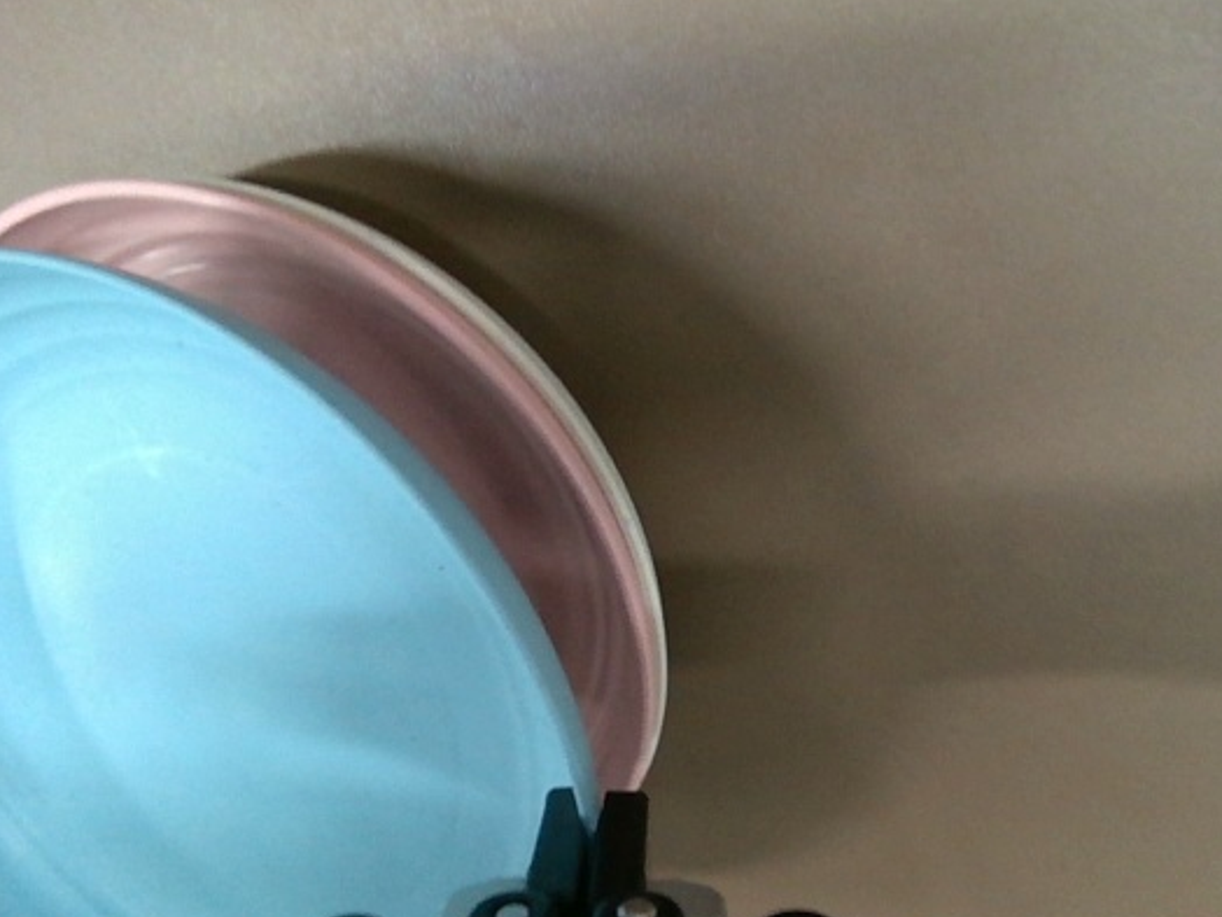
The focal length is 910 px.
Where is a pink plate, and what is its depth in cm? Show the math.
Pixel: (283, 262)
Endpoints: (119, 183), (664, 648)
Span in pixels = √((664 - 119)² + (648 - 183)²) = 716 px
Actual span ≈ 14.2 cm
Depth = focal length · actual span / span in pixels = 910 · 14.2 / 716 = 18.0 cm
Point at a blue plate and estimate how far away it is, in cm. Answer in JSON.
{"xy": [236, 682], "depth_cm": 19.4}
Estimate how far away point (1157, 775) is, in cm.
19.8
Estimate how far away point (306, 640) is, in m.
0.183
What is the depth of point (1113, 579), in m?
0.181
